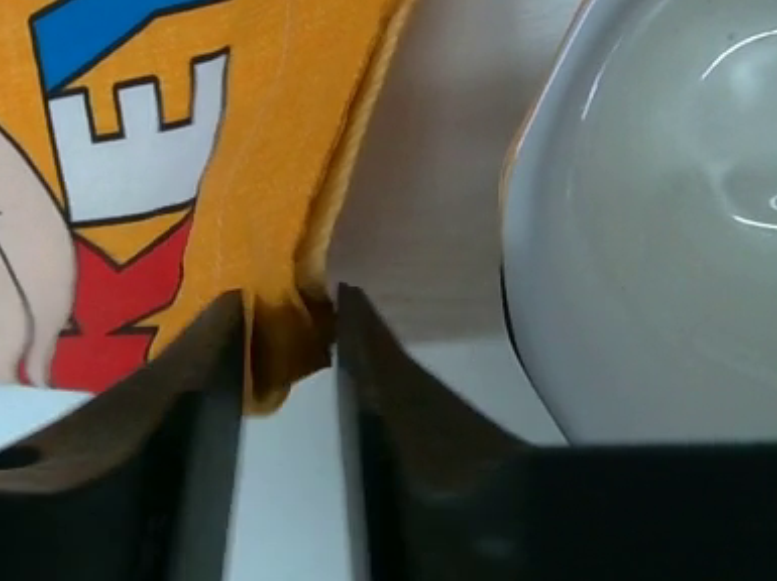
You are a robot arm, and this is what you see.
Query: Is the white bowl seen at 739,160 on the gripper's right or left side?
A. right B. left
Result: A
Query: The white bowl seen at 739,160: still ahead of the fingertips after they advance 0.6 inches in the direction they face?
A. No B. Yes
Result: B
